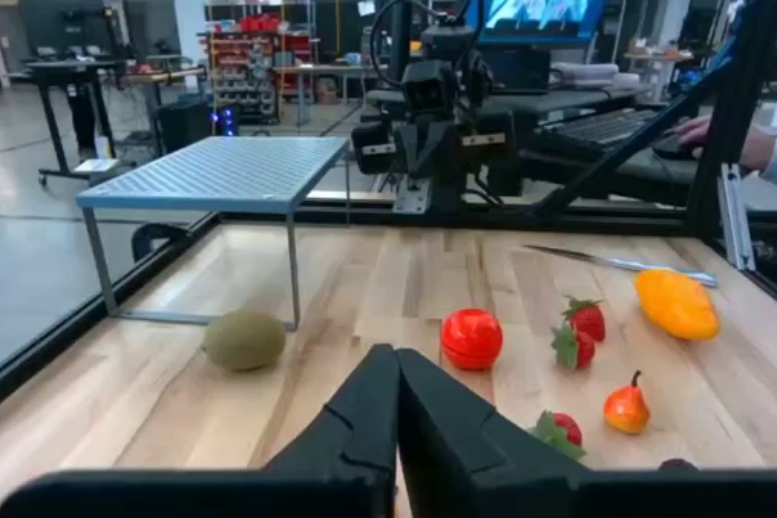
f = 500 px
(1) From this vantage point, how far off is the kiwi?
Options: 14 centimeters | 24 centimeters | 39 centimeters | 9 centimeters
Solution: 39 centimeters
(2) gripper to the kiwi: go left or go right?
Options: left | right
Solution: left
